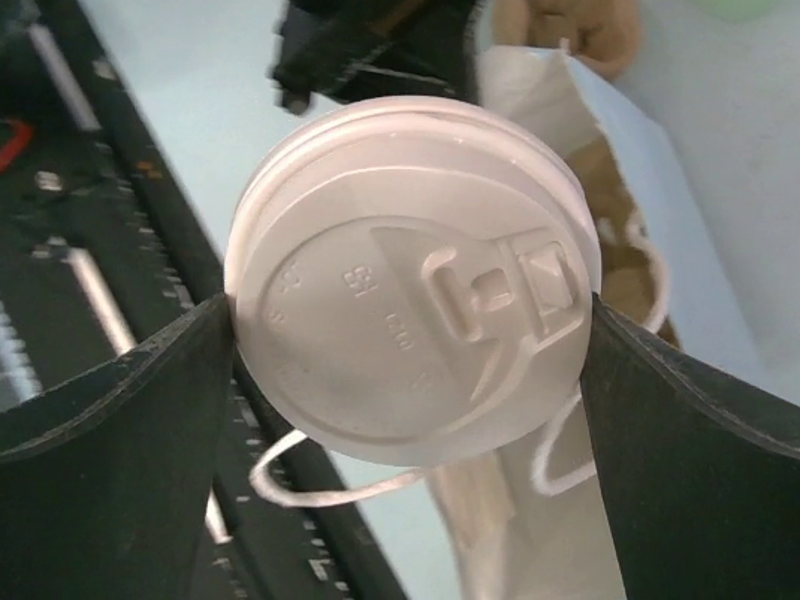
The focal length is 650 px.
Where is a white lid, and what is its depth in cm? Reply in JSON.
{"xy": [414, 259], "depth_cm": 13.0}
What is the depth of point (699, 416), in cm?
8.4
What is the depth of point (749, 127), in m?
0.574
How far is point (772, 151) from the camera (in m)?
0.571
